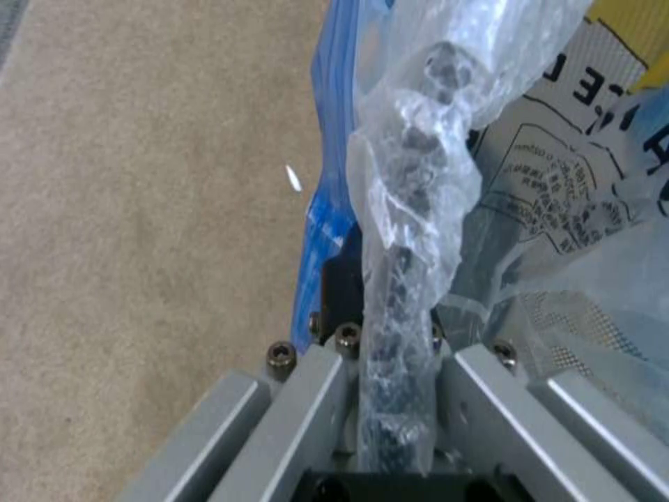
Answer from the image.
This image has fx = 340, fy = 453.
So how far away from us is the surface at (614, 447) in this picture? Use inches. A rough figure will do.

3 inches

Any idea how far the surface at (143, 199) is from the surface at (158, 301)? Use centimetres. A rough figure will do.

10 centimetres

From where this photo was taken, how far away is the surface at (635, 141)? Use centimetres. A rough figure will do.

20 centimetres

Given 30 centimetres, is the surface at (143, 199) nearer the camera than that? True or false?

false

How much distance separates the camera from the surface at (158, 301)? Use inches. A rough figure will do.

16 inches

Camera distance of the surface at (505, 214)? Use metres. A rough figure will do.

0.27 metres

